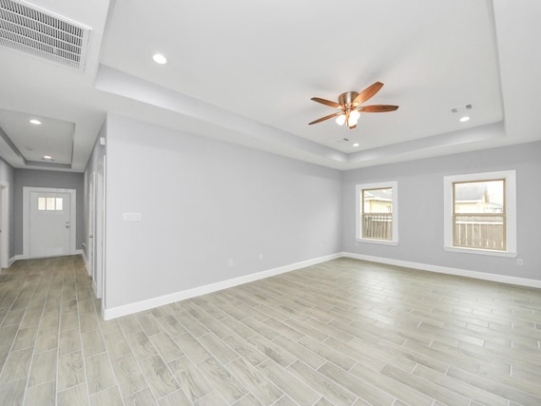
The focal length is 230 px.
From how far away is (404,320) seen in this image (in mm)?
2795

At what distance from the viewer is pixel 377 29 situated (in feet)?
6.25

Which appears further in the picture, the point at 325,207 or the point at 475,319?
the point at 325,207

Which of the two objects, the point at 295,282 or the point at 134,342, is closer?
the point at 134,342

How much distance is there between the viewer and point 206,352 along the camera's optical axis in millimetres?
2273

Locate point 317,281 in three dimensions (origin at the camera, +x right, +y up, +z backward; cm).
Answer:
(90, -151, -443)

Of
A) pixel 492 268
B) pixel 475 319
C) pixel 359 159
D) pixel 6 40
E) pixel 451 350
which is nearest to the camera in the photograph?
pixel 6 40

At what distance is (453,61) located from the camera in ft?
7.39

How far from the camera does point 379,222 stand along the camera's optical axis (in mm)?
6215

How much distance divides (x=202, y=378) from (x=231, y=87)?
301 centimetres

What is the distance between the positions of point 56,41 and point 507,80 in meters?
3.88

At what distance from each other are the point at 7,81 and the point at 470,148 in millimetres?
6733

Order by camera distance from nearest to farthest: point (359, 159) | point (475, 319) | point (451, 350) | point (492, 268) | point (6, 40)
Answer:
1. point (6, 40)
2. point (451, 350)
3. point (475, 319)
4. point (492, 268)
5. point (359, 159)

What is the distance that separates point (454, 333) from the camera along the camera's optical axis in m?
2.48

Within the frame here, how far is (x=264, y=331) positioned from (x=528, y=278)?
479 centimetres

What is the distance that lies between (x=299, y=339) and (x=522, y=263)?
4.50 m

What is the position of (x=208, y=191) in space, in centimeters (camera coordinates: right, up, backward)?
(-102, 19, -396)

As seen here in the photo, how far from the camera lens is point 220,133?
3.80 meters

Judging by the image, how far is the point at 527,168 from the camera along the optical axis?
3.94m

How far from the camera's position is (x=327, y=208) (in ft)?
20.7

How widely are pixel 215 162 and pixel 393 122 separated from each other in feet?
10.1

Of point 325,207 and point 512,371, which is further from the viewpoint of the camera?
point 325,207

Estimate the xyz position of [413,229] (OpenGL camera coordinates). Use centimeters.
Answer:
(336, -62, -533)
